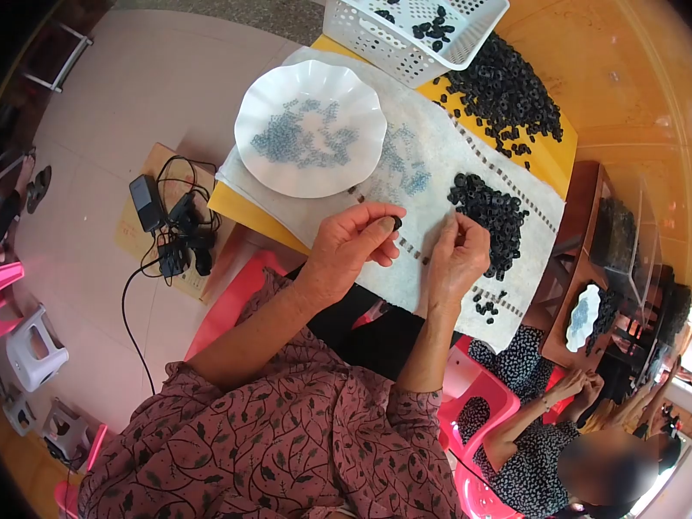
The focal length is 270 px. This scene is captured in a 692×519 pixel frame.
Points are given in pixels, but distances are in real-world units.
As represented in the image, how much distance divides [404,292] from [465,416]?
625mm

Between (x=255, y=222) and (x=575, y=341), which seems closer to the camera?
(x=255, y=222)

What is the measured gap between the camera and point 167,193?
0.514 m

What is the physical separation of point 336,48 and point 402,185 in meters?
0.235

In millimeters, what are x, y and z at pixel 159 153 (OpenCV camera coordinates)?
(-468, -267, 500)

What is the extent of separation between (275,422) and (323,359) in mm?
213

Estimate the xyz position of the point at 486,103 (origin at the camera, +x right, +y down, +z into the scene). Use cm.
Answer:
(24.2, -28.2, 35.9)

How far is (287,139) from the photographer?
0.299m

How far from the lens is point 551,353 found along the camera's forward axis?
18.58 inches

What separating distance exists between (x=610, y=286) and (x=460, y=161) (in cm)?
70.6

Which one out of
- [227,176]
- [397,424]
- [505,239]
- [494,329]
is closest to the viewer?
[227,176]

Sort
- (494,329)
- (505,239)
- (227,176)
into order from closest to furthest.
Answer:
1. (227,176)
2. (505,239)
3. (494,329)

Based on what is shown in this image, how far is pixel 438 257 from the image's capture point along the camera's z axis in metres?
0.328

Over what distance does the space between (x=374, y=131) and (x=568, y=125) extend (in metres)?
0.544

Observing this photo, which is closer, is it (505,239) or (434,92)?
(434,92)

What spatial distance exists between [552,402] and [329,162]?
0.796 m

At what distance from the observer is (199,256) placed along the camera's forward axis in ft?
1.755

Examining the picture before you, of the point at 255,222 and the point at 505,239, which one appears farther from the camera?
the point at 505,239

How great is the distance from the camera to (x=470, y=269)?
0.303m

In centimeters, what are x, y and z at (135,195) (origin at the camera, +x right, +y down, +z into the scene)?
(-48.5, -15.3, 45.1)

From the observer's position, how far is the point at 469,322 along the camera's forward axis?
1.373ft

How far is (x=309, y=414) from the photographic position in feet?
0.769

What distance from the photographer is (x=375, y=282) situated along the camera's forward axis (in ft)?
1.211
